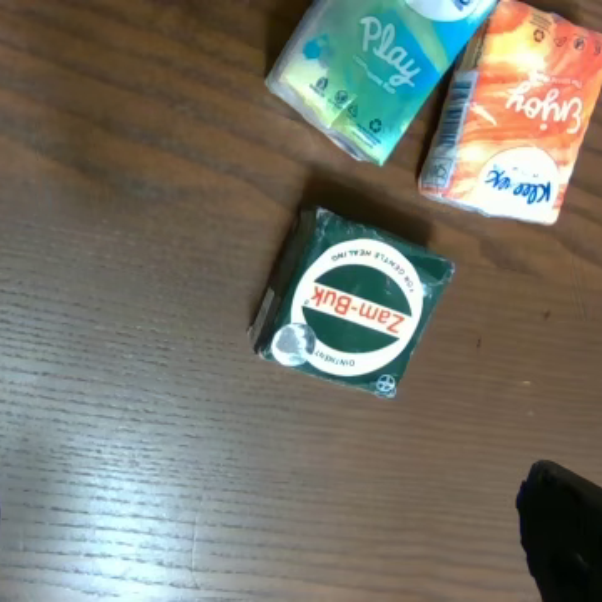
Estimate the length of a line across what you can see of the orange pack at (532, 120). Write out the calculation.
Real size ≈ 5.5 cm
Endpoints: (450, 91), (583, 138)
Size in the image = √((583 - 450)² + (138 - 91)²) = 141 px
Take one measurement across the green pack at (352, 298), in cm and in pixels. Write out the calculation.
Real size ≈ 6.1 cm
Endpoints: (321, 377), (379, 231)
Size in the image = √((379 - 321)² + (377 - 231)²) = 157 px
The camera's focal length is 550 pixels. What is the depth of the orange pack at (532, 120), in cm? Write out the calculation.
Distance = focal length × real size / size in the image = 550 × 5.5 / 141 = 21.5 cm
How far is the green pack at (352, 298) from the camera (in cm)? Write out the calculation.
Distance = focal length × real size / size in the image = 550 × 6.1 / 157 = 21.4 cm
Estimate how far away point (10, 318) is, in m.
0.206
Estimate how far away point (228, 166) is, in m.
0.212
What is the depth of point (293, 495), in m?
0.254
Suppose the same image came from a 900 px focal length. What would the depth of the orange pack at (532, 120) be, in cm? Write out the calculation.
Distance = focal length × real size / size in the image = 900 × 5.5 / 141 = 35.1 cm
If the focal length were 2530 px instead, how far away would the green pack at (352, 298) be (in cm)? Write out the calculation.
Distance = focal length × real size / size in the image = 2530 × 6.1 / 157 = 98.3 cm
